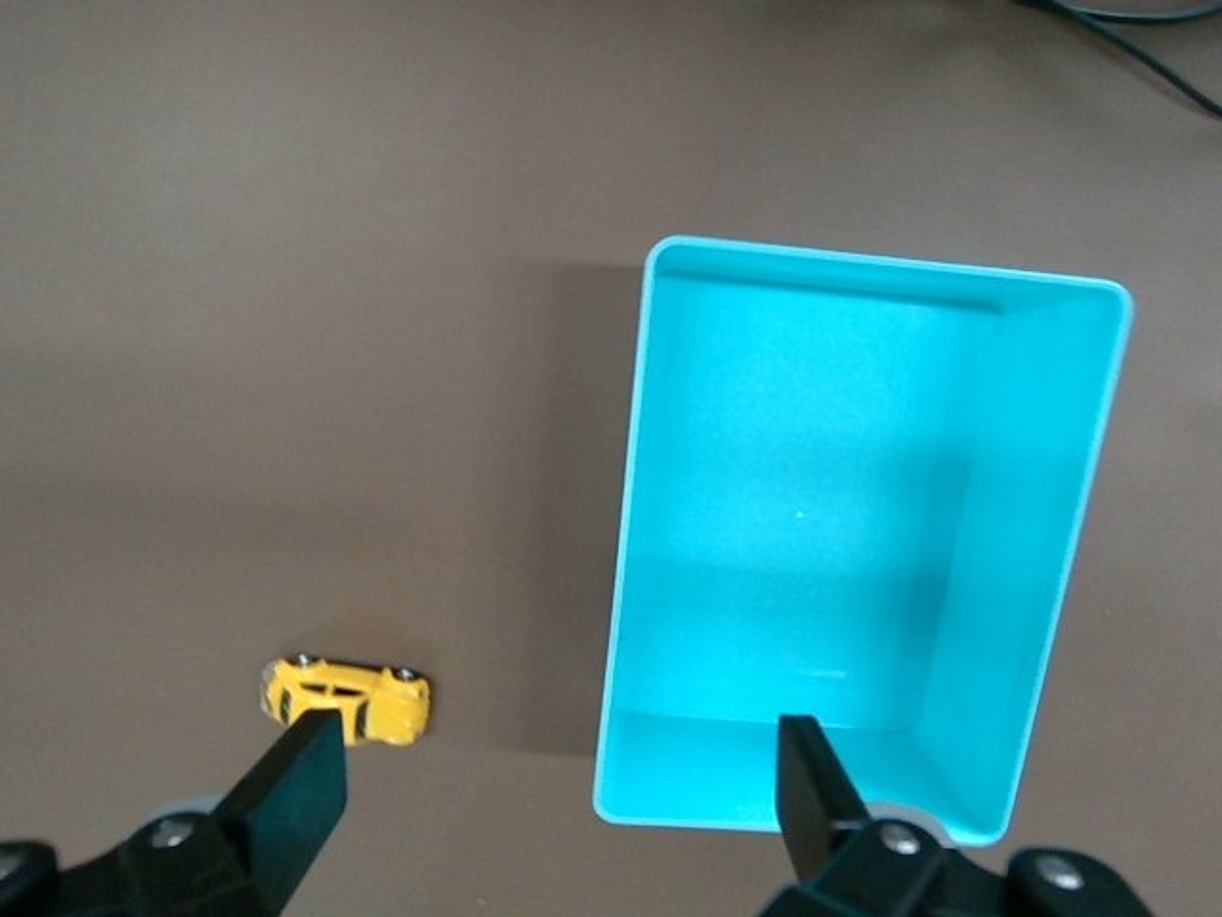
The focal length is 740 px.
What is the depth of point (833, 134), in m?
0.439
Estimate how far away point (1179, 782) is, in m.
0.535
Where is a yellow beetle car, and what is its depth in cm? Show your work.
Location: (379, 702)
Opposite edges: (262, 690), (428, 713)
Size in pixels = sqrt((428 - 262)^2 + (713 - 690)^2) = 168 px
Physical size: about 10.9 cm
Distance = focal length * physical size / size in pixels = 740 * 10.9 / 168 = 48.0 cm
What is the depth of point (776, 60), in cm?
43.0
